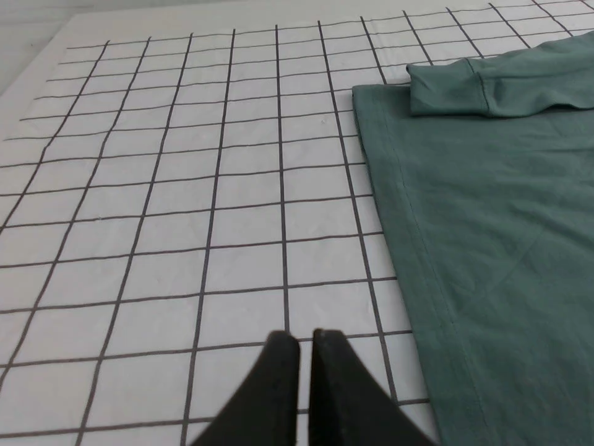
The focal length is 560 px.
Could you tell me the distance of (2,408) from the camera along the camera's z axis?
26.4 cm

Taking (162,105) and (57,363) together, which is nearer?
(57,363)

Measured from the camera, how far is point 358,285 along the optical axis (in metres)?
0.312

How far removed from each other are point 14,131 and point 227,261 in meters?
0.270

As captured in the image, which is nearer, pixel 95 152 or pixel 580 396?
pixel 580 396

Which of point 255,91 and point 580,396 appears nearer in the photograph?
point 580,396

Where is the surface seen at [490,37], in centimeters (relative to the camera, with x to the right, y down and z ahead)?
(19.1, -18.3, 55.6)

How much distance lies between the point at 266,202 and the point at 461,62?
23.0 cm

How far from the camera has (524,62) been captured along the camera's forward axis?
47.8 centimetres

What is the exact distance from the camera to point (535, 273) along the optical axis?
1.006 ft

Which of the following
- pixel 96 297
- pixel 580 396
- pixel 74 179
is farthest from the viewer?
pixel 74 179

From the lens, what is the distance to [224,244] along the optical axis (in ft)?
1.131

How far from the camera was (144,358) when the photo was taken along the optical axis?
0.282m

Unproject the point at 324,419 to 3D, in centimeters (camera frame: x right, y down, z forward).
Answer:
(0.4, 3.2, 9.0)

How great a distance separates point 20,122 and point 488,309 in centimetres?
41.9

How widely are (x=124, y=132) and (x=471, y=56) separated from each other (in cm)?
32.3

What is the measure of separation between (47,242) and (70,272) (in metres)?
0.039

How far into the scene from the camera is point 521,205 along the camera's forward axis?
34.8cm

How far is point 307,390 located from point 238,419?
30 mm

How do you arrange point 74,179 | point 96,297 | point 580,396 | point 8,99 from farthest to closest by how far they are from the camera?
point 8,99 > point 74,179 > point 96,297 > point 580,396

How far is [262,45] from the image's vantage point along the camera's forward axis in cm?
58.0

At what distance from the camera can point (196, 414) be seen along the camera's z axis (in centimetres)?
25.6

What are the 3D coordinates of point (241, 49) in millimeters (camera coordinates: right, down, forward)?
(-57, -179, 578)
